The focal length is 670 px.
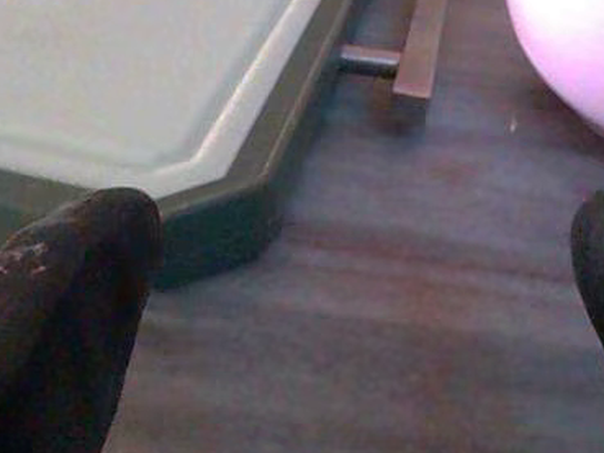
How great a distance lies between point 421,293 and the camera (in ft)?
0.484

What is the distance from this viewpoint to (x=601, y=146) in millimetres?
192

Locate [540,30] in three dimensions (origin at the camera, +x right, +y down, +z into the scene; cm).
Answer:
(6.5, -5.3, 17.1)

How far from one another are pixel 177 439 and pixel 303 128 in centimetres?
8.2

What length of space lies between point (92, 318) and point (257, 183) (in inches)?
2.81

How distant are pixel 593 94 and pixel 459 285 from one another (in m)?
0.067

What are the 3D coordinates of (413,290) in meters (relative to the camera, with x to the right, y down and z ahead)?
(0.025, 0.014, 0.148)

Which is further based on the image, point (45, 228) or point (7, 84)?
point (7, 84)

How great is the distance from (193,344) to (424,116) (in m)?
0.093

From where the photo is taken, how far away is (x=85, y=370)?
0.076m

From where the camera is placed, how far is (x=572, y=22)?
0.159 metres

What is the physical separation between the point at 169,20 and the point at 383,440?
0.451ft

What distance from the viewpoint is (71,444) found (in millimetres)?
74

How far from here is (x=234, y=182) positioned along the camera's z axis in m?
0.143

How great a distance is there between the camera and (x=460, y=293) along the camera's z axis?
148mm

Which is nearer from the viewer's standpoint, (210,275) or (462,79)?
(210,275)

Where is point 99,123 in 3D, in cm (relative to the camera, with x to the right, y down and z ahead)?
(-4.8, -2.4, 15.5)

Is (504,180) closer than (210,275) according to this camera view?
No

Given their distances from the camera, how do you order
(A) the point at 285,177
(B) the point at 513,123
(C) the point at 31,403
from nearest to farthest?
(C) the point at 31,403
(A) the point at 285,177
(B) the point at 513,123

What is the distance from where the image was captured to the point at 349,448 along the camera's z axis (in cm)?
12.1

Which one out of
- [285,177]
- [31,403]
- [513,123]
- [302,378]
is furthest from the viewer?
[513,123]

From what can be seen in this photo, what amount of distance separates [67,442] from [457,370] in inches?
3.29

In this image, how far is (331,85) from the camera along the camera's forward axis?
194 mm
